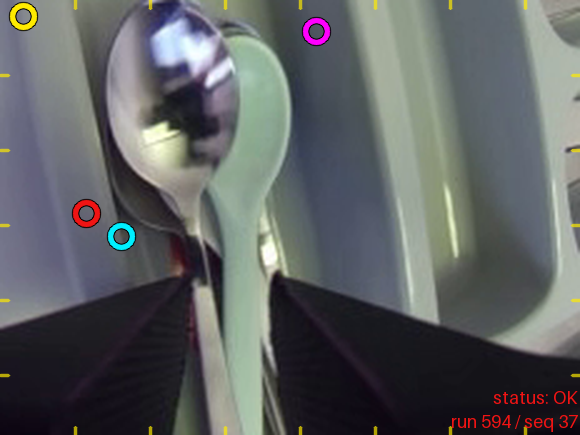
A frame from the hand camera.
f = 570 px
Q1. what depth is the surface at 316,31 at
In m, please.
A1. 0.123

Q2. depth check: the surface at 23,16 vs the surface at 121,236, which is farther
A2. surface at 121,236

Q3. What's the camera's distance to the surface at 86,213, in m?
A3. 0.103

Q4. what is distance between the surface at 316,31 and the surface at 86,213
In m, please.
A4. 0.064

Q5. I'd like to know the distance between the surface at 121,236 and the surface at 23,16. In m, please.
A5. 0.050

